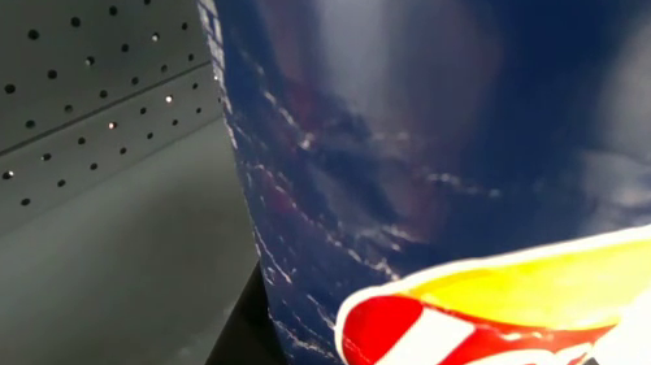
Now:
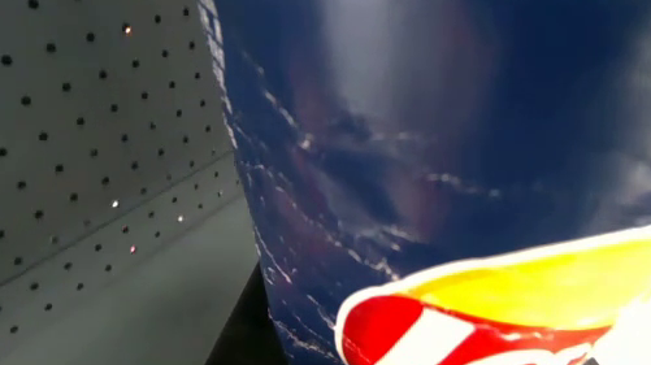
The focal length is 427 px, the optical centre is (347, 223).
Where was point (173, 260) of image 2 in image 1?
[165, 166]
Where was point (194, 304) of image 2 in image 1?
[187, 213]
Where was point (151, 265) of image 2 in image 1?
[141, 170]
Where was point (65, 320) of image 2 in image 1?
[44, 219]
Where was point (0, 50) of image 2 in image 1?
out of view
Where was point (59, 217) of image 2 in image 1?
[34, 97]
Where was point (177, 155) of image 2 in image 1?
[173, 44]
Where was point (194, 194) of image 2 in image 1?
[191, 95]
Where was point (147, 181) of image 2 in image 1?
[138, 70]
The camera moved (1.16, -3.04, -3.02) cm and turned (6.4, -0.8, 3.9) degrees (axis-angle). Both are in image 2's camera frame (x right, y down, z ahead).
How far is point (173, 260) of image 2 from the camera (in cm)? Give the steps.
In image 1: (165, 166)
Lens distortion: small
Without the rotation = (165, 166) rotated by (-6.4, 0.8, -3.9) degrees = (171, 226)
Parallax in y = 226 - 260 = -34 px
Pixels from centre = 226 - 223 = 3 px
Depth = (focal length * move down - pixels from centre * move ahead) / parallax = (427 * (-3.04) - 3 * (-3.02)) / (-34) = (-1298.08 - (-9.06)) / (-34) = -1289.02 / (-34) = 37.9 cm
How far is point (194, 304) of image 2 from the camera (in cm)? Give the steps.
In image 1: (187, 213)
Lens distortion: small
Without the rotation = (187, 213) rotated by (-6.4, 0.8, -3.9) degrees = (194, 271)
Parallax in y = 271 - 304 = -33 px
Pixels from centre = 271 - 223 = 48 px
Depth = (focal length * move down - pixels from centre * move ahead) / parallax = (427 * (-3.04) - 48 * (-3.02)) / (-33) = (-1298.08 - (-144.96)) / (-33) = -1153.12 / (-33) = 34.9 cm
